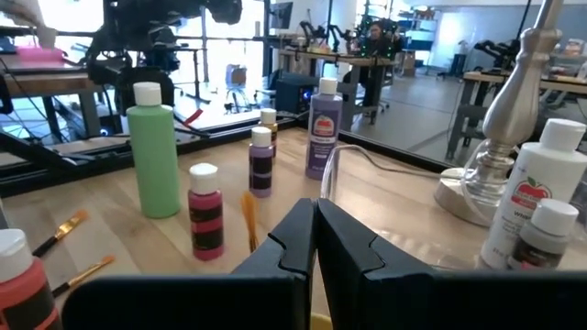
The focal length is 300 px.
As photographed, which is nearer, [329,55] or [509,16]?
[329,55]

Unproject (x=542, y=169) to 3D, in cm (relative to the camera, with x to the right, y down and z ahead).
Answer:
(22.8, 0.6, 26.8)

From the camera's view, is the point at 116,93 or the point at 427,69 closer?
the point at 116,93

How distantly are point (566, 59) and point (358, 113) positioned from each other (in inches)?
77.12

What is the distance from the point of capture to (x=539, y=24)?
352mm

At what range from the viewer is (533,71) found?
0.366 metres

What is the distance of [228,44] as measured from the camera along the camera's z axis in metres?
4.170

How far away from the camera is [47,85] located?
1.141 metres

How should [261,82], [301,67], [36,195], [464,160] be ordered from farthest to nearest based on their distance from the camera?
[261,82], [301,67], [464,160], [36,195]

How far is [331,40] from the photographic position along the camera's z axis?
3.694m

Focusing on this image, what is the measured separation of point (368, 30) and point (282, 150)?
3324 millimetres

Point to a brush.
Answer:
[248,218]

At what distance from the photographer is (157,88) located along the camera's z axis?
0.333 meters

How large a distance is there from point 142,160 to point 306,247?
328mm

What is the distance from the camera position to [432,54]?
15.020 ft

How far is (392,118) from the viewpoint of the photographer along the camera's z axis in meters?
3.919

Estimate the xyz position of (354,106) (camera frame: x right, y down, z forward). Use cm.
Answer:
(72.6, -64.3, 345.6)

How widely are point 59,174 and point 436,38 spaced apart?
5.160m
